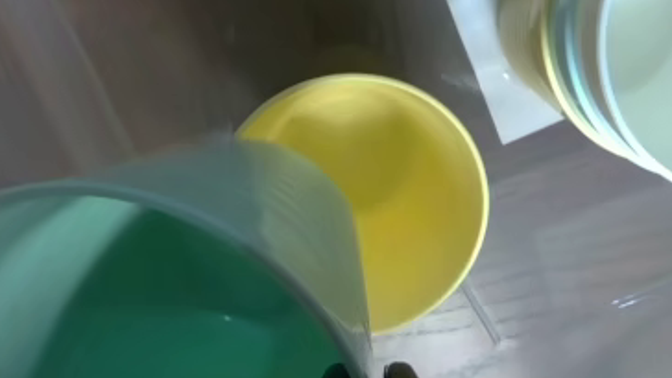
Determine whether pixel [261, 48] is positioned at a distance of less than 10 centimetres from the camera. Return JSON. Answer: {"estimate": false}
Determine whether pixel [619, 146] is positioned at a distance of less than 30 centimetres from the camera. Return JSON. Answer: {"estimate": true}
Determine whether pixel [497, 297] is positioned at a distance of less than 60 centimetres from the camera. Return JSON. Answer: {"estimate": true}
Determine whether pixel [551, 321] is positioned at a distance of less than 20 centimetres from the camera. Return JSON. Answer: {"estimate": false}
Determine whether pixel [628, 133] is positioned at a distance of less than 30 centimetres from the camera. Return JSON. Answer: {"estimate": true}
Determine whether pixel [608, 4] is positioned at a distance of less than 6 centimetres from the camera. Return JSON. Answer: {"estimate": false}
